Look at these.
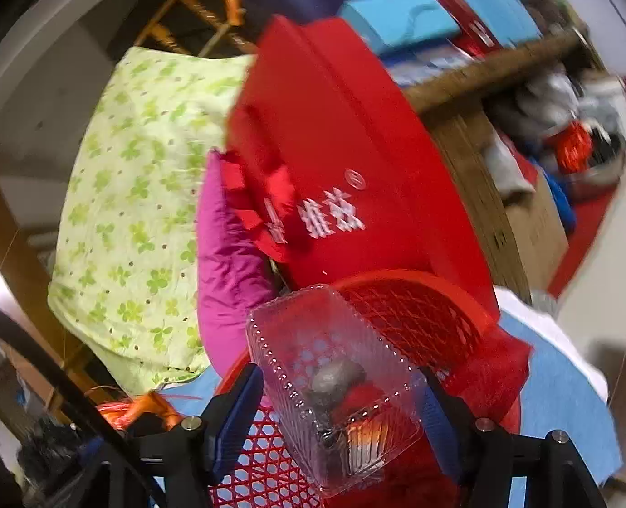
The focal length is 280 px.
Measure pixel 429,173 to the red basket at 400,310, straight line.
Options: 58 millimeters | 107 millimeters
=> 107 millimeters
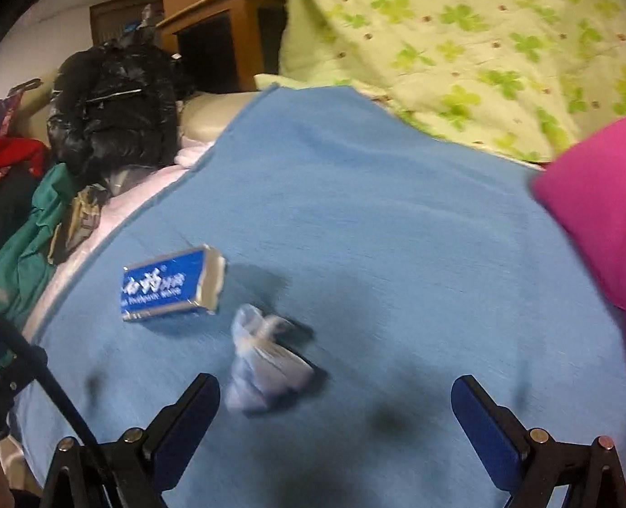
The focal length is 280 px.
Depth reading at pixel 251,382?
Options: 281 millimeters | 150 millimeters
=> 150 millimeters
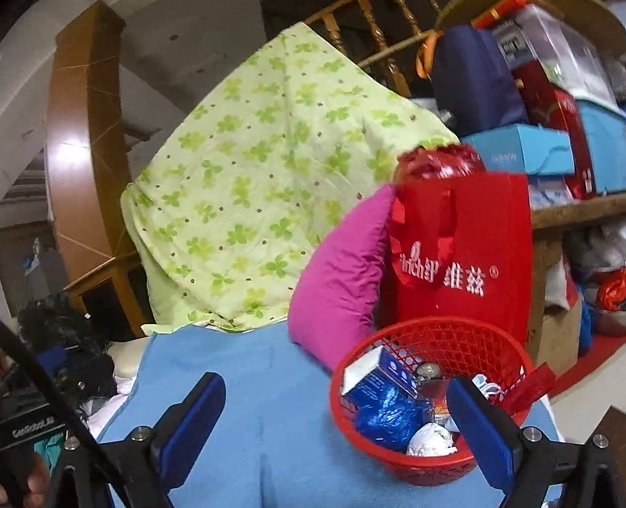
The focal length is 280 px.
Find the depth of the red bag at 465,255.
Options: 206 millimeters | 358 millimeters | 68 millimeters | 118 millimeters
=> 358 millimeters
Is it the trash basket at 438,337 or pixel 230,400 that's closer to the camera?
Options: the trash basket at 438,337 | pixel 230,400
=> the trash basket at 438,337
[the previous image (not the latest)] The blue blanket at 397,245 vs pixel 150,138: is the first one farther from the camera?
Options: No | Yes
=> No
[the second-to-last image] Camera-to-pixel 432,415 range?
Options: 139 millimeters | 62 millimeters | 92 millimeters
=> 139 millimeters
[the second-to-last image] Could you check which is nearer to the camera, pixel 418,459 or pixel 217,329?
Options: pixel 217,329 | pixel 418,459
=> pixel 418,459
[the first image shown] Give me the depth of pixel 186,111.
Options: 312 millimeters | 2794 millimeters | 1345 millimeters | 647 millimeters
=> 647 millimeters
